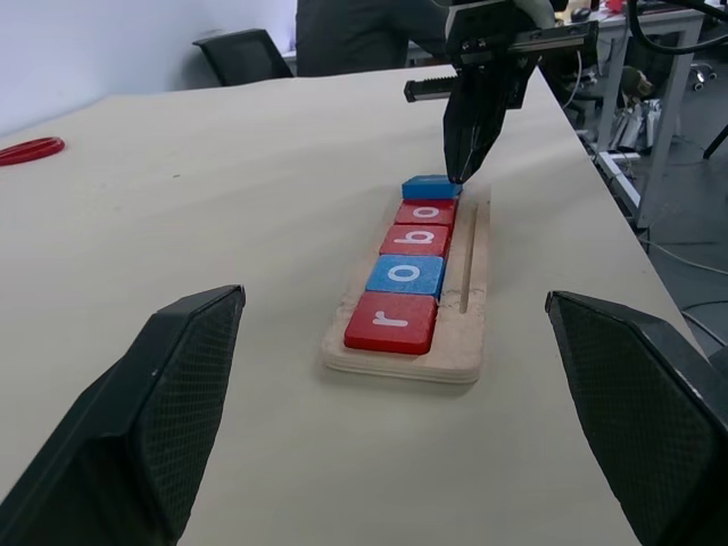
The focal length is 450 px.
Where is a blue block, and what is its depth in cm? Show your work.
Pixel: (398, 273)
Opposite edges: (372, 270), (443, 278)
Size in pixels = √((443 − 372)² + (278 − 270)²) = 71 px
Actual size ≈ 3.1 cm
Distance from the camera = focal length × actual size / size in pixels = 450 × 3.1 / 71 = 19.6 cm
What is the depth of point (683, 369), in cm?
6.3
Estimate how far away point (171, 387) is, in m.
0.06
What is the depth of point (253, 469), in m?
0.12
